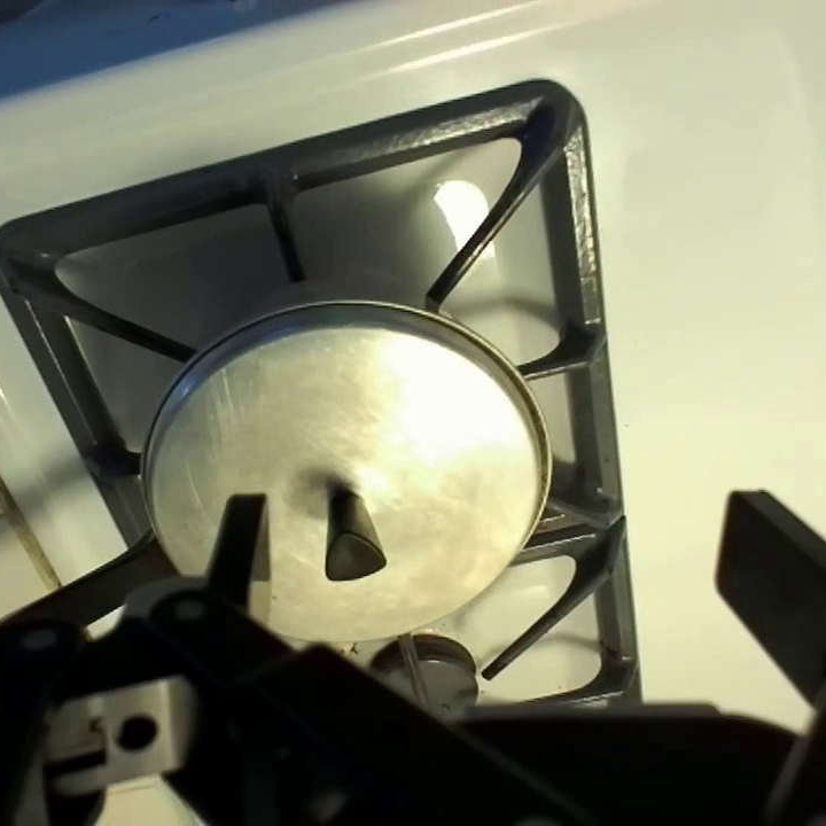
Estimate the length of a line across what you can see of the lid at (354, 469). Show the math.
Physical size ≈ 15.2 cm
Endpoints: (190, 364), (504, 566)
Apparent size = √((504 − 190)² + (566 − 364)²) = 373 px
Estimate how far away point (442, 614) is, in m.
0.36
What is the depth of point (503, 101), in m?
0.35
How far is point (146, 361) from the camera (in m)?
0.41
